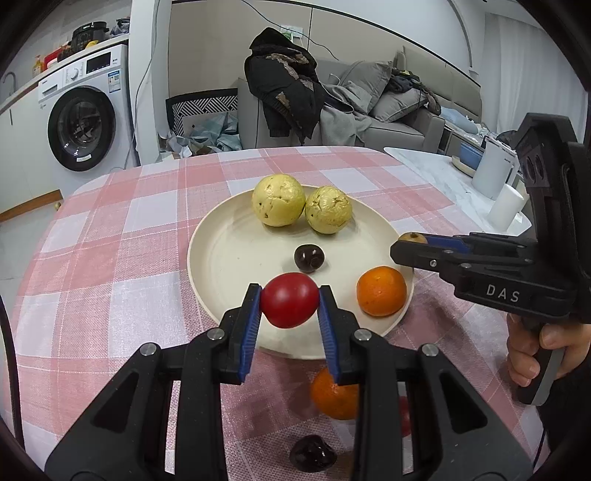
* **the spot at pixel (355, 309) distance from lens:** 0.172 m.
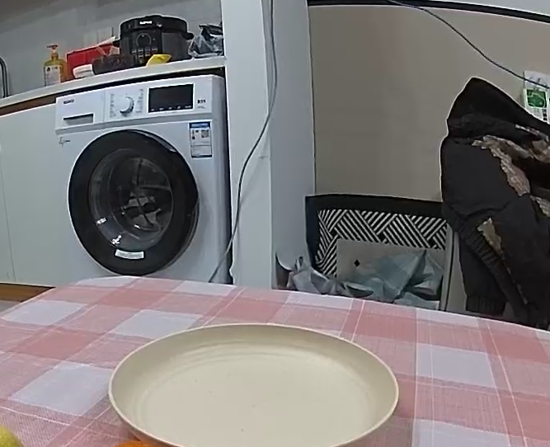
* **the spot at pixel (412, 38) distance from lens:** 1.870 m.
